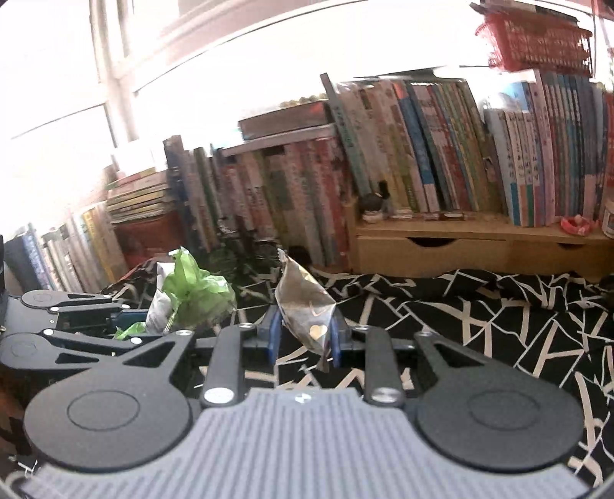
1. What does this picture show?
A robot gripper holds a crumpled, shiny wrapper above a black cloth with a pale line pattern, with rows of books by a bright window behind it.
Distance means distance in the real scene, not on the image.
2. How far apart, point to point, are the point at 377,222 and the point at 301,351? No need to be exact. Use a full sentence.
As the crow flies, the point at 377,222 to the point at 301,351 is 9 in.
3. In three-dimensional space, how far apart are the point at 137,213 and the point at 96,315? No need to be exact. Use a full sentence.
The point at 137,213 and the point at 96,315 sit about 19 in from each other.
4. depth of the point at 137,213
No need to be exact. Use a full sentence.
Relative to the camera, the point at 137,213 sits at a depth of 23 in.
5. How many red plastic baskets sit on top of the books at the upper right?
One
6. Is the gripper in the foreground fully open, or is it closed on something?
Closed on something
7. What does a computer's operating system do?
It manages the computer's hardware and lets other programs run.
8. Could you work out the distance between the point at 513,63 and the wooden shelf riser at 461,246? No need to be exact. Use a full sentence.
The 3D distance between the point at 513,63 and the wooden shelf riser at 461,246 comes to 12 in.
